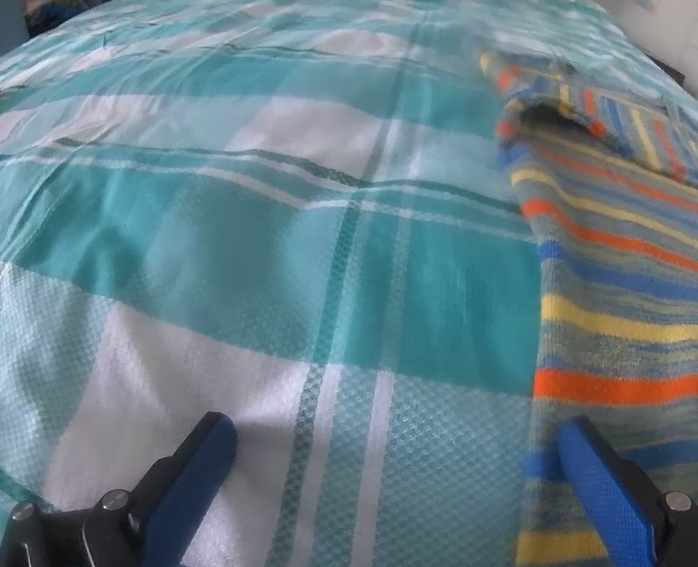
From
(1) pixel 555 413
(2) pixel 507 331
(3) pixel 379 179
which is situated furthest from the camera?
(3) pixel 379 179

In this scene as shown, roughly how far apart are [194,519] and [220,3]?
0.675 metres

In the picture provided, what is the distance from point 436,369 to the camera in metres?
0.107

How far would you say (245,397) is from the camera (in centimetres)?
9.8

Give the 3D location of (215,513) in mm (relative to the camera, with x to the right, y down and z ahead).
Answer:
(-34, 54, 77)

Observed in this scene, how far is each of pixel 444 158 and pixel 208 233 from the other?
11.6cm

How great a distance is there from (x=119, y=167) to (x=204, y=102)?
7.5 centimetres

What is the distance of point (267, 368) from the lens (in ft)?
0.342

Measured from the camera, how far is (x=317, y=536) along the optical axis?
0.249ft

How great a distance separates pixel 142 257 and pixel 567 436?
0.149 metres

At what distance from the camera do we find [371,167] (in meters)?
0.171

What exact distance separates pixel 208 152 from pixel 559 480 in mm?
194

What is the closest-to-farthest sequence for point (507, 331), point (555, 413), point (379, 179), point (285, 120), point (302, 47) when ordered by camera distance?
point (555, 413) < point (507, 331) < point (379, 179) < point (285, 120) < point (302, 47)

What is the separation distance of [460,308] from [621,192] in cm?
14.2

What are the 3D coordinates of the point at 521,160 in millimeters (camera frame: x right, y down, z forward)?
(86, -65, 176)

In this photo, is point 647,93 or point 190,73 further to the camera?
point 647,93

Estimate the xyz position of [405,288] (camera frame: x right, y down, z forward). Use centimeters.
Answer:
(1.9, 0.2, 12.6)

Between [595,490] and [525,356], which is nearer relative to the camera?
[595,490]

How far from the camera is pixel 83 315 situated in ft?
0.360

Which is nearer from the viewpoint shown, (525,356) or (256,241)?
(525,356)

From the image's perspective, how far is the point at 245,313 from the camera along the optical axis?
11.6 centimetres

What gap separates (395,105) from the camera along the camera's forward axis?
21.5 centimetres

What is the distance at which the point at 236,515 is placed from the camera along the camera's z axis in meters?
0.078
